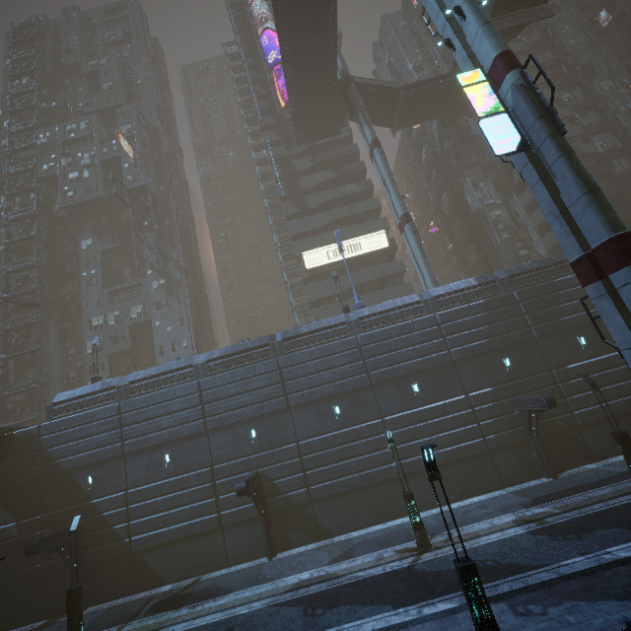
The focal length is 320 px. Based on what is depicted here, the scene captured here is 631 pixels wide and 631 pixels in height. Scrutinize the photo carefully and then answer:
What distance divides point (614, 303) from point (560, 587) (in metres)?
9.73

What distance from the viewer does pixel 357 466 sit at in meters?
20.7

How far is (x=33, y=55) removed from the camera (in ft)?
172

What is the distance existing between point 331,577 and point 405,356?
43.8 ft

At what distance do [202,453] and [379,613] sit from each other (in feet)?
47.5

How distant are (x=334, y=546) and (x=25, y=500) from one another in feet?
70.2

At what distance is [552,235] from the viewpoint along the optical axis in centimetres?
3559

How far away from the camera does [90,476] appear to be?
21.7 meters

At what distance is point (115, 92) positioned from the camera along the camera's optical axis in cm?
5006

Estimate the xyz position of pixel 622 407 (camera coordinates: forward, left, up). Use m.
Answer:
(20.55, -20.00, -6.00)

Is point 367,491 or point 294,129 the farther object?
point 294,129

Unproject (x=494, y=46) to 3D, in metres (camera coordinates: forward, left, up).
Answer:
(13.34, -7.56, 11.36)

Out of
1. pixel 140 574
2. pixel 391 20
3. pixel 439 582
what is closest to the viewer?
pixel 439 582

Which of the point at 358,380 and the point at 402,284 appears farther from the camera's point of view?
the point at 402,284

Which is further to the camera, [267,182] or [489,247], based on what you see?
[267,182]

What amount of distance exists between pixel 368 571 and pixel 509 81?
22.3 m

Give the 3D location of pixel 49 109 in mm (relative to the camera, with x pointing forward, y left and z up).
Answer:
(52438, 44162, 34166)

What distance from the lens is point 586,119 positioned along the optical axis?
4209 centimetres

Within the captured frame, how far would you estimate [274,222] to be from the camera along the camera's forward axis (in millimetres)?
47688

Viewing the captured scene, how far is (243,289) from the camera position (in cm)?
7081

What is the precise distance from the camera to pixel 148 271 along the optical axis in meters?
42.1

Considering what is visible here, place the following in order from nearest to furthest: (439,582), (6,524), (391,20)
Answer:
(439,582)
(6,524)
(391,20)

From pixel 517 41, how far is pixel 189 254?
5529 cm
